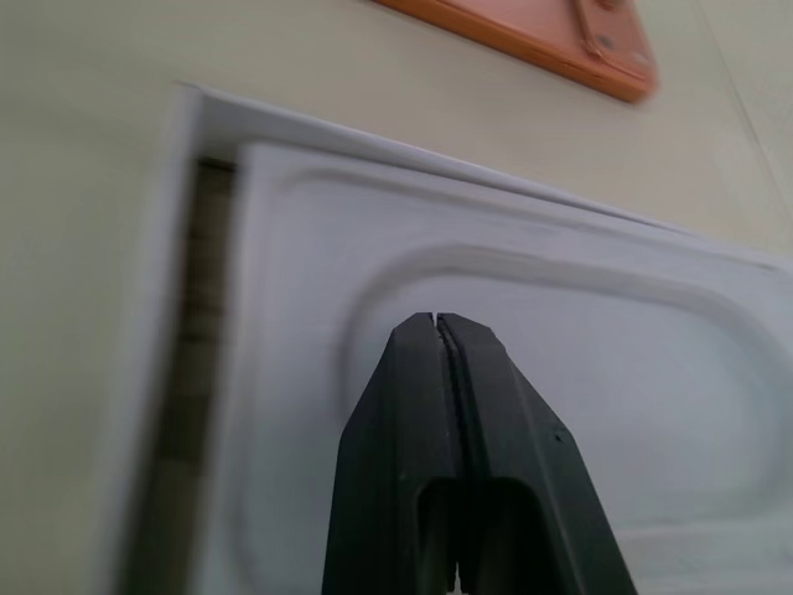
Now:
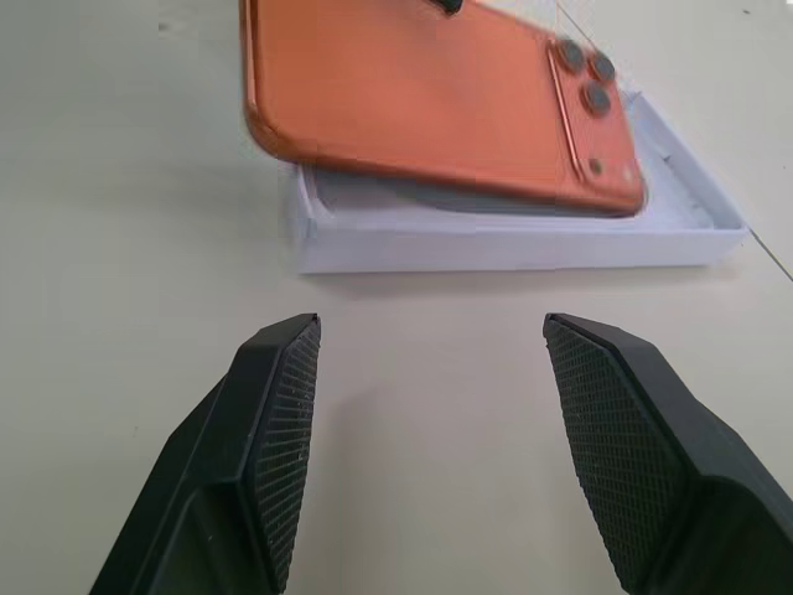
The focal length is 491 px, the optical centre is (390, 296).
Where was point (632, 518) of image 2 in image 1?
on the gripper
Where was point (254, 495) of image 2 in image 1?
on the gripper
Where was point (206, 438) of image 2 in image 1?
on the gripper
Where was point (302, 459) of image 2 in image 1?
on the gripper
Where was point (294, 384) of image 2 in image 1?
on the gripper
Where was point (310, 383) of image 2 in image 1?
on the gripper
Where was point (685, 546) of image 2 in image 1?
on the gripper
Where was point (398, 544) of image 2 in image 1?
out of view
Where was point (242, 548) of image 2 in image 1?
on the gripper
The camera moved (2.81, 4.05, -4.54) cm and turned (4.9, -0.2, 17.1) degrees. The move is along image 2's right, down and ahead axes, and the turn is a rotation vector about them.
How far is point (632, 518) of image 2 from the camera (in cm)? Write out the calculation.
Same point in image 1: it moves with the camera, so can't triangulate
Estimated depth ≈ 6.7 cm
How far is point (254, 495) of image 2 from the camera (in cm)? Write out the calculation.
Same point in image 1: it moves with the camera, so can't triangulate
Estimated depth ≈ 5.9 cm
